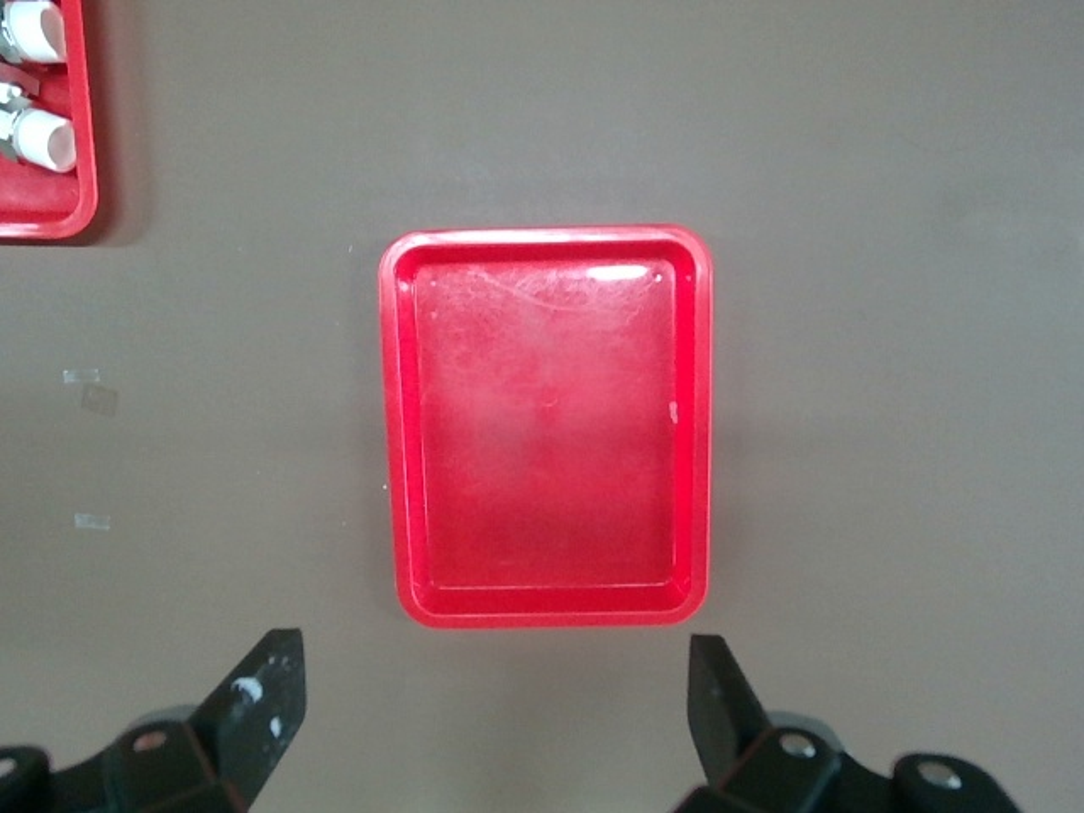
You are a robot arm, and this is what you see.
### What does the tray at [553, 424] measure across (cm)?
About 27.0 cm.

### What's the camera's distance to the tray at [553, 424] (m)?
Approximately 0.567 m.

